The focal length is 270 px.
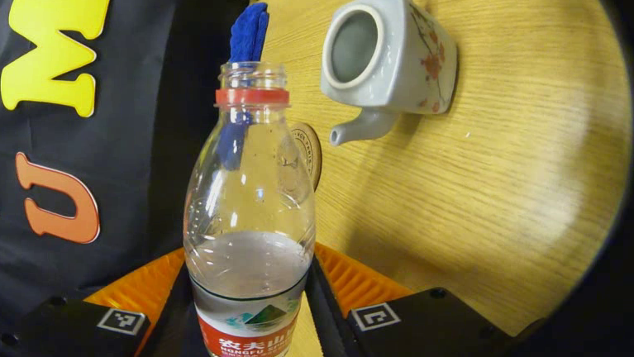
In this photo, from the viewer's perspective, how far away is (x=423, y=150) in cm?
15.4

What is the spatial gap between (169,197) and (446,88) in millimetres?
635

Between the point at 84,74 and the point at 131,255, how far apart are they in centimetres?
55.2

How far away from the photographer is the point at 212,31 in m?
0.451

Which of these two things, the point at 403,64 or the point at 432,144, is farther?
the point at 432,144

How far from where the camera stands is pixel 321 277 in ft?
0.369

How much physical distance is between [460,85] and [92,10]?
64.8 centimetres

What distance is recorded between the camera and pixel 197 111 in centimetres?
52.3

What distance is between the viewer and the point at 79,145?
420mm

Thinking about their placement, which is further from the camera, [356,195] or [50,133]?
[50,133]

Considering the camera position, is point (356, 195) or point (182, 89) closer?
point (356, 195)

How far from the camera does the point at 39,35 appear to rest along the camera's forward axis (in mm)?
238

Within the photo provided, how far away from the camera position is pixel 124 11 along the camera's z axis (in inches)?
12.83

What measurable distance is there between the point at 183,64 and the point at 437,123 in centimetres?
52.4

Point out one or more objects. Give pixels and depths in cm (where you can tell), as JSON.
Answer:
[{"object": "white flowered teapot", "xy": [384, 55], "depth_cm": 8.7}, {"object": "clear plastic water bottle", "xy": [250, 207]}]

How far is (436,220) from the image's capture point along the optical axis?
14.2cm

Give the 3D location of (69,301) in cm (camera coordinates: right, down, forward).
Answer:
(-8.0, 5.7, 5.3)

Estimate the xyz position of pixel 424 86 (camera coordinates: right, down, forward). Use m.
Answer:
(0.048, -0.041, 0.100)
